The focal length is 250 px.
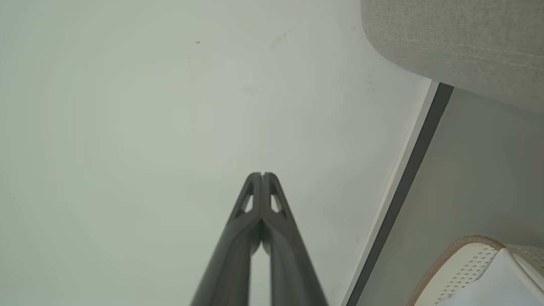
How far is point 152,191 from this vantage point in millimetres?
644

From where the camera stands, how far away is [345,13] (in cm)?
50.7

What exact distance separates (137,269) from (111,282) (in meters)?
0.117

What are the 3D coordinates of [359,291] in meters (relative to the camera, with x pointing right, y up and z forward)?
(0.309, -0.493, 0.860)

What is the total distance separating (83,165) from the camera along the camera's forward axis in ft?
1.956

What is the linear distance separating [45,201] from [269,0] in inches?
29.86

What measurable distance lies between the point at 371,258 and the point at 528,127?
55.1 centimetres

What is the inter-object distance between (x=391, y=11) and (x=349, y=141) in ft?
1.199

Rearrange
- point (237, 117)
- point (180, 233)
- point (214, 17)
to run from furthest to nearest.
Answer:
point (180, 233), point (237, 117), point (214, 17)

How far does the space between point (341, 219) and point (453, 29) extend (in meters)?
0.601

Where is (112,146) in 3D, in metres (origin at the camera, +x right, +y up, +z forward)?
(-0.389, 0.015, 0.583)

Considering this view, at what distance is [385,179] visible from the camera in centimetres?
68.0

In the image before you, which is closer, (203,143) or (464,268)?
(464,268)

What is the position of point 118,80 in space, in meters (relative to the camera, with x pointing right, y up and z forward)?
(-0.331, 0.156, 0.523)

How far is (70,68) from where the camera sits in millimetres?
503

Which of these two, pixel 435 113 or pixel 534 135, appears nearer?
pixel 534 135

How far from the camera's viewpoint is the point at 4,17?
0.449 meters

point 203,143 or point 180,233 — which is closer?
point 203,143

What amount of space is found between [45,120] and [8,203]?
301 mm

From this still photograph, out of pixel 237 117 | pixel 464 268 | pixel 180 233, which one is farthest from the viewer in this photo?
pixel 180 233

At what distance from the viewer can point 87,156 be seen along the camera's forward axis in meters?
0.587

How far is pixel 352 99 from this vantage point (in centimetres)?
58.1

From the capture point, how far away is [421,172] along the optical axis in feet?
2.272
